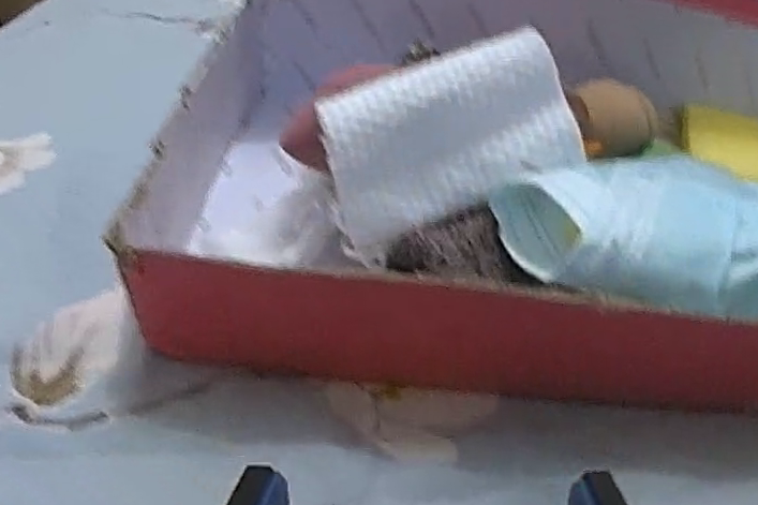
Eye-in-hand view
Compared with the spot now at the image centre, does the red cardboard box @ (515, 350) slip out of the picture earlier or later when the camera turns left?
earlier
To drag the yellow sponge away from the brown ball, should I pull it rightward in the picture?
yes
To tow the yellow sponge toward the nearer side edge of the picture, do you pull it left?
no
